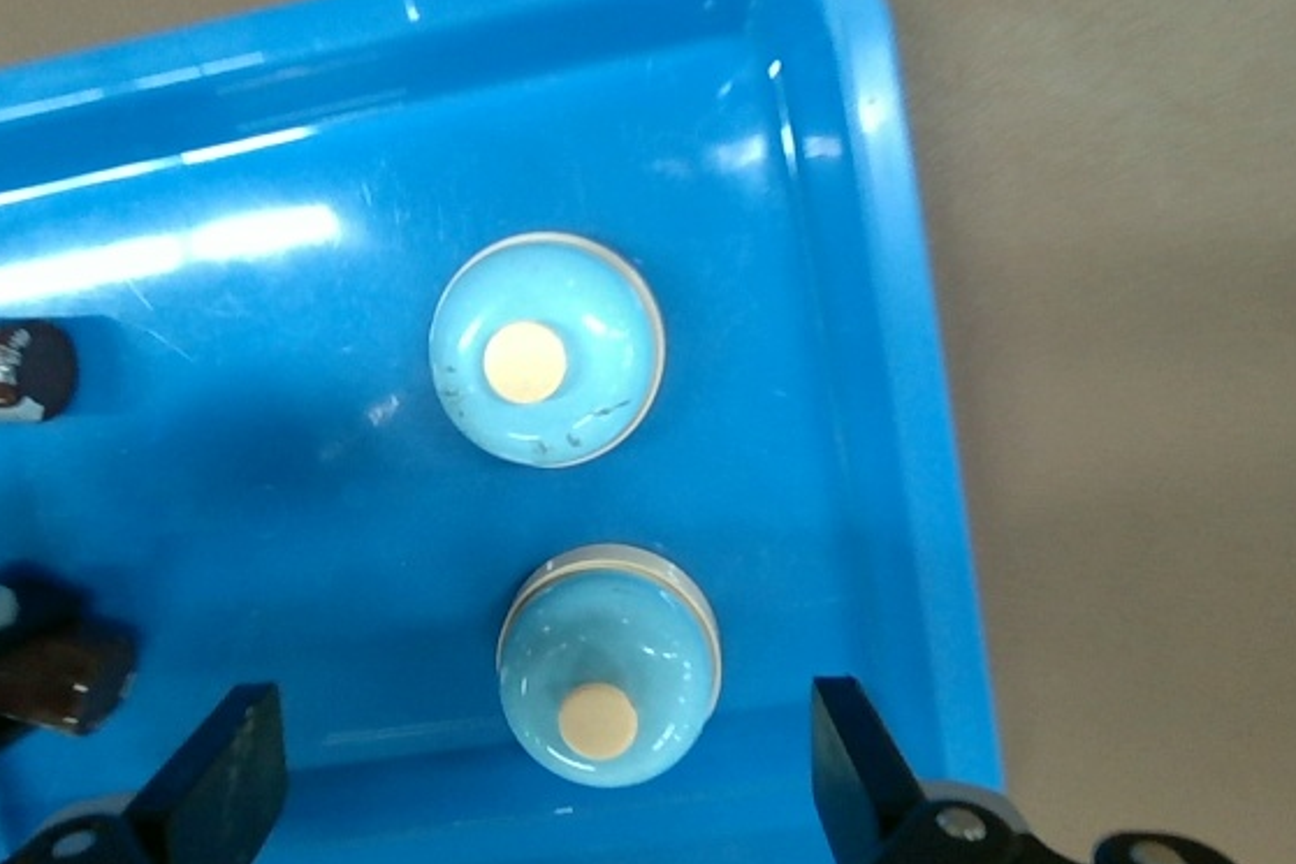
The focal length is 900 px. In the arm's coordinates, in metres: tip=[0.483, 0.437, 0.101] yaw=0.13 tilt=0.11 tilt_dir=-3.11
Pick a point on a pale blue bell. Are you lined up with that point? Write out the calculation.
Pale blue bell: pixel (606, 665)
Where the gripper would land: (599, 550)
Gap right in the picture ≈ 0.004 m
Gap up in the picture ≈ -0.023 m
Picture right, in the arm's axes = (cos(yaw), sin(yaw)) = (cos(0.13), sin(0.13)) = (0.992, 0.130)
Picture up, in the arm's axes = (-sin(yaw), cos(yaw)) = (-0.130, 0.992)
Move = gap right × picture right + gap up × picture up = 0.004 × (0.992, 0.130) + (-0.023) × (-0.130, 0.992) = (0.007, -0.022) m
Goal = tip + move = (0.483, 0.437) + (0.007, -0.022) = (0.490, 0.415) m
Length of the move = √(0.007² + (-0.022)²) = 0.023 m
Lined up (within 0.02 m)? 0.023 ≥ 0.02, so no
